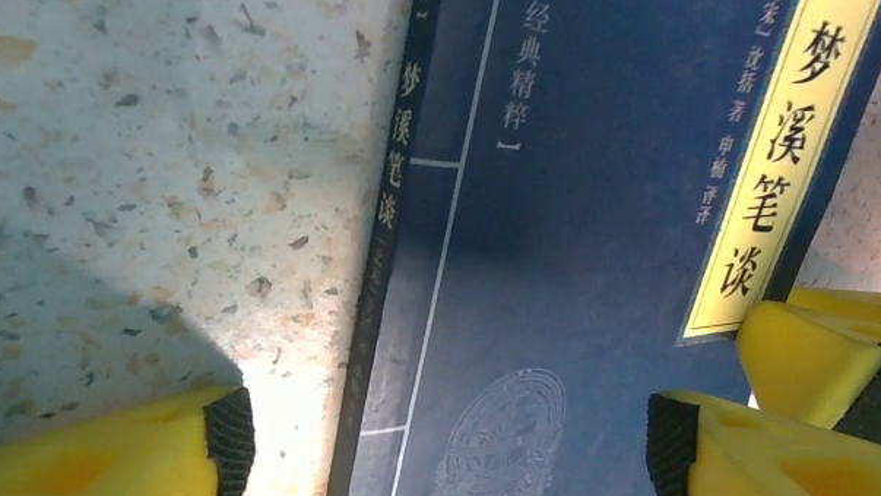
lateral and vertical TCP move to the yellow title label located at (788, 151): 3 inches to the right and 1 inch up
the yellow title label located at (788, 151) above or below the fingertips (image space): above
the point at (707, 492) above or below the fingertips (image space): below
